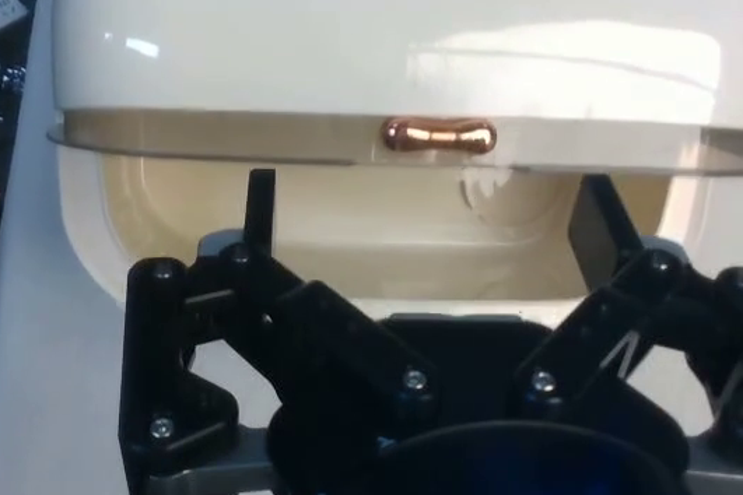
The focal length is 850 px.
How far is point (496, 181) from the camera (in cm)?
60.3
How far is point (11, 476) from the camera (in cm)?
65.3
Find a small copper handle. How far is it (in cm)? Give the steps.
Position in the image: (438, 134)
Edge pixels: (382, 137), (496, 137)
Size in pixels = 496 - 382 = 114 px
True size ≈ 4.4 cm
Distance from the camera = focal length * true size / size in pixels = 850 * 4.4 / 114 = 32.8 cm
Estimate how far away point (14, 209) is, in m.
0.61
